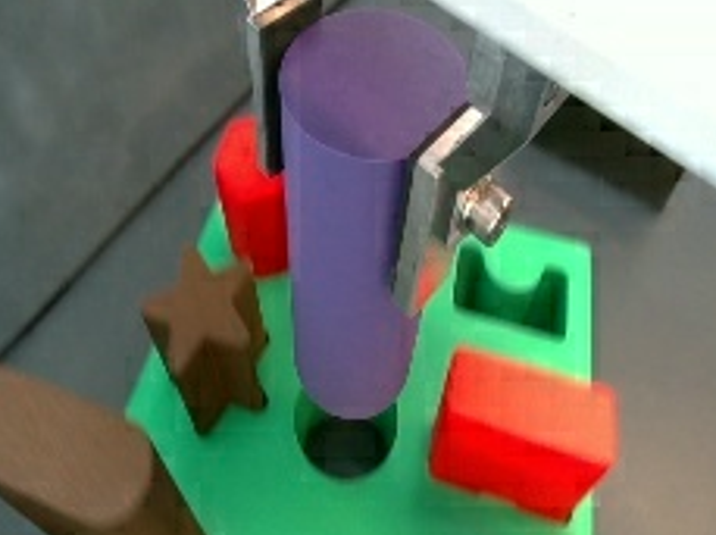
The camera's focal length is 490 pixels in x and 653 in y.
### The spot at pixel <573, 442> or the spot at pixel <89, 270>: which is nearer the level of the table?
spot at pixel <89, 270>

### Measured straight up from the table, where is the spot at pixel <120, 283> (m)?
0.000

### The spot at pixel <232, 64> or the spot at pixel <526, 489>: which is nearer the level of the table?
spot at pixel <232, 64>

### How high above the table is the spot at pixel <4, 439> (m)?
0.150

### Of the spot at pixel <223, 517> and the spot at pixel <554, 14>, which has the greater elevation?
spot at pixel <554, 14>

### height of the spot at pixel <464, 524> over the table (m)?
0.050

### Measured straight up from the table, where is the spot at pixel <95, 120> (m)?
0.048

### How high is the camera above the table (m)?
0.277

